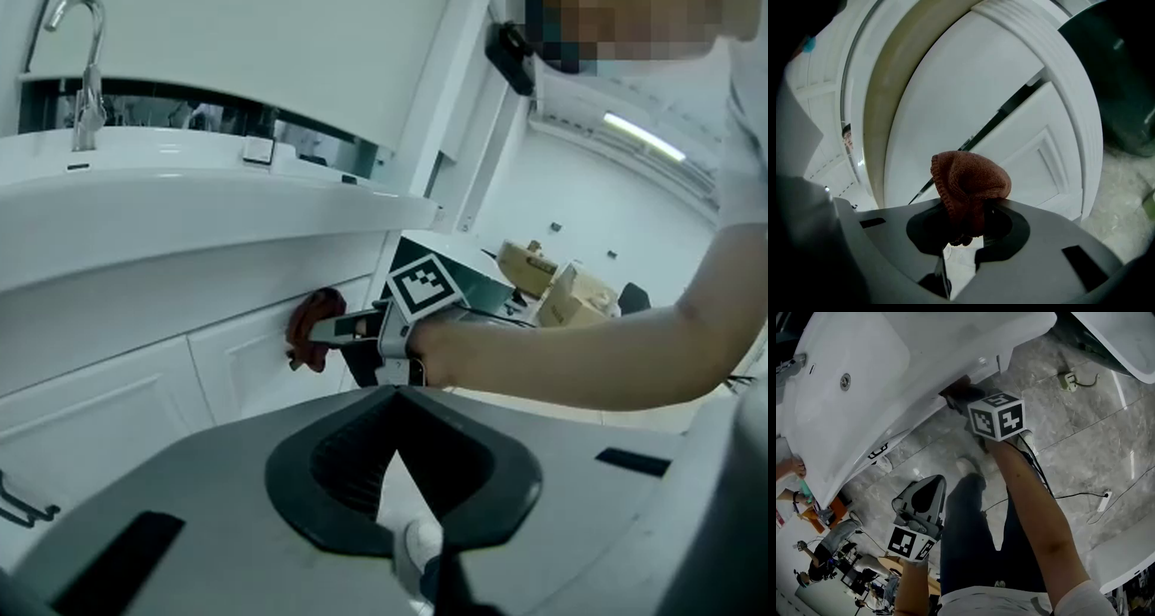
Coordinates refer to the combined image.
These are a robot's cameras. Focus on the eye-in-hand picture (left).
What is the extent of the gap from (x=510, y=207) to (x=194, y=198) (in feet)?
14.57

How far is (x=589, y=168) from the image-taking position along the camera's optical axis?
2.53 metres

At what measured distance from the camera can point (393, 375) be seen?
254mm

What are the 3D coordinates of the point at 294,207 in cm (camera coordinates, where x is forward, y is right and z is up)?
(15.8, -7.0, 7.6)

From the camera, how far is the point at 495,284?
602 millimetres

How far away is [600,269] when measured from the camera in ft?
9.96

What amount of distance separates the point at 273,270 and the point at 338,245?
3.67 inches

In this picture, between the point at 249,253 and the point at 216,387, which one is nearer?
the point at 249,253

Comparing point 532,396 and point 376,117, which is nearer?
point 532,396

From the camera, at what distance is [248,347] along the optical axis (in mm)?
250

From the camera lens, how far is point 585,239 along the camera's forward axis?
300.6cm

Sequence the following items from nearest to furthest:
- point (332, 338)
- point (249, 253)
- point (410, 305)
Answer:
point (249, 253) → point (410, 305) → point (332, 338)

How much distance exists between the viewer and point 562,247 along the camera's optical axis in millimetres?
3259

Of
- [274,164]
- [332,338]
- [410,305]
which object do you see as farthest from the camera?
[274,164]

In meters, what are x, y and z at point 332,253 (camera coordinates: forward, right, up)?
(0.283, -0.068, 0.070)

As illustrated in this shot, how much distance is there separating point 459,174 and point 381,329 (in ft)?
7.25

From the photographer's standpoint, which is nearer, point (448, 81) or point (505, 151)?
point (448, 81)

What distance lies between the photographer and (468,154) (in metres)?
1.76

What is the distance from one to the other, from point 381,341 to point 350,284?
151 mm

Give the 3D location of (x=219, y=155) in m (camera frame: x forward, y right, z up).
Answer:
(0.380, -0.381, 0.335)

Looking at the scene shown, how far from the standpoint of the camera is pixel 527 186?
10.396 feet

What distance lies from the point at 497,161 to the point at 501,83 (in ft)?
3.38

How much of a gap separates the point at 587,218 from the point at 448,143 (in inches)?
127.14
